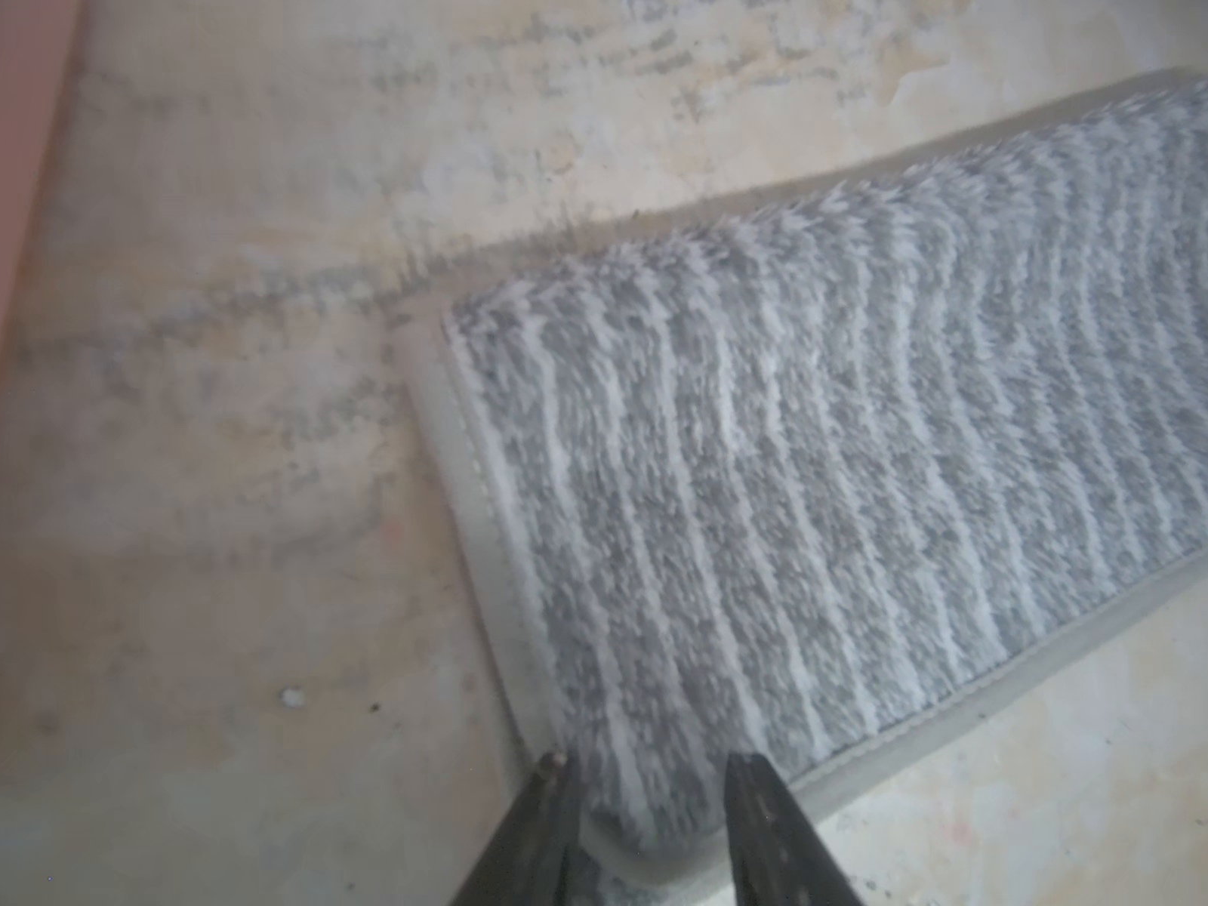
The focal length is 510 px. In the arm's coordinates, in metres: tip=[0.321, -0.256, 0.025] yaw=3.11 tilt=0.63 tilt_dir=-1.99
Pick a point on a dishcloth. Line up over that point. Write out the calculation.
Dishcloth: pixel (876, 470)
Spot straight below the gripper: (624, 743)
Error right in the image: about 0.058 m
Error up in the image: about 0.050 m
Image right, in the arm's axes = (cos(yaw), sin(yaw)) = (cos(3.11), sin(3.11)) = (-1.000, 0.032)
Image up, in the arm's axes = (-sin(yaw), cos(yaw)) = (-0.032, -1.000)
Move = error right * image right + error up * image up = 0.058 * (-1.000, 0.032) + 0.050 * (-0.032, -1.000) = (-0.060, -0.048) m
New position = tip + move = (0.321, -0.256) + (-0.060, -0.048) = (0.261, -0.304) m
Length of the move = sqrt((-0.060)^2 + (-0.048)^2) = 0.077 m
Lined up to begin with (within 0.02 m)? 0.077 >= 0.02, so no
